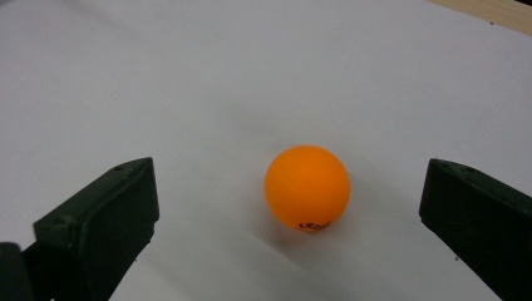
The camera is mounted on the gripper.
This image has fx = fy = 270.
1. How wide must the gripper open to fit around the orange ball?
1.5 inches
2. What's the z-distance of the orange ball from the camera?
4.4 inches
